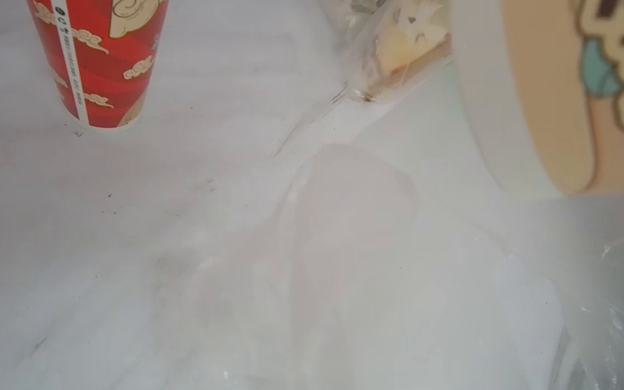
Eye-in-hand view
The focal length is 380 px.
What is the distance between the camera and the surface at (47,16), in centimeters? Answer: From the viewpoint of this photo, the surface at (47,16) is 20.3 cm away.
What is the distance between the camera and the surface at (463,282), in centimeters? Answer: The surface at (463,282) lies at roughly 41.5 cm from the camera.
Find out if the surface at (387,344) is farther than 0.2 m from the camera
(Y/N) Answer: Y
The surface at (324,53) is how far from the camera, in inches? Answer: The z-distance from the camera to the surface at (324,53) is 17.6 in.
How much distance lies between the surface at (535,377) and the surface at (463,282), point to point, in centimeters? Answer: A straight line from the surface at (535,377) to the surface at (463,282) would be 12.6 cm long.
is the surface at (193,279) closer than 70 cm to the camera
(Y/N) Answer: Y
